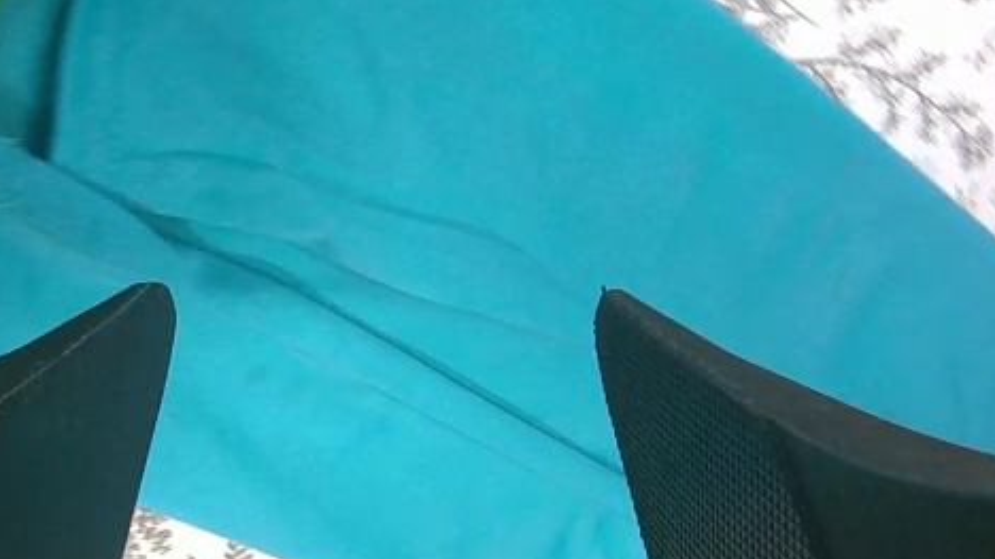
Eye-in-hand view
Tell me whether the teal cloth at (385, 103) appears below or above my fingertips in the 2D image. above
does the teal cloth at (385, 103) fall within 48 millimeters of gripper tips no
